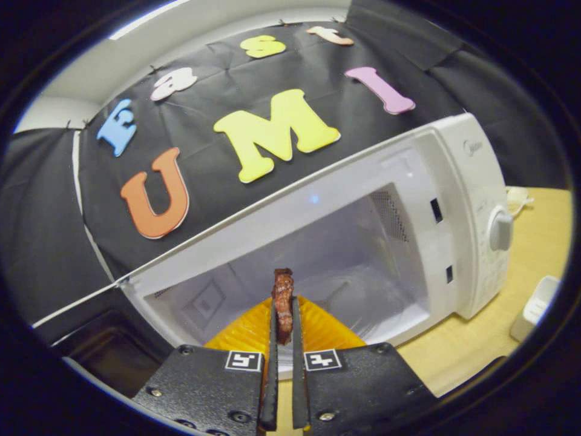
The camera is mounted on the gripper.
What's the range from the camera to the food at (283, 303) in inches?
4.8
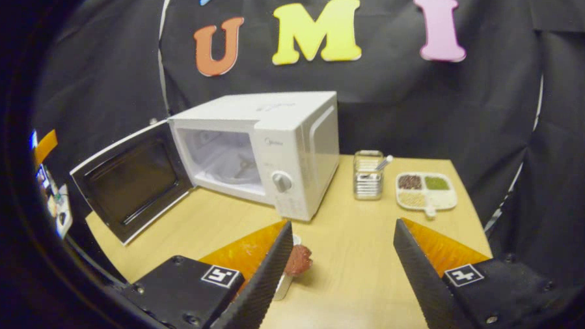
What's the range from the camera to the spot at pixel (429, 199) in inches?
16.7
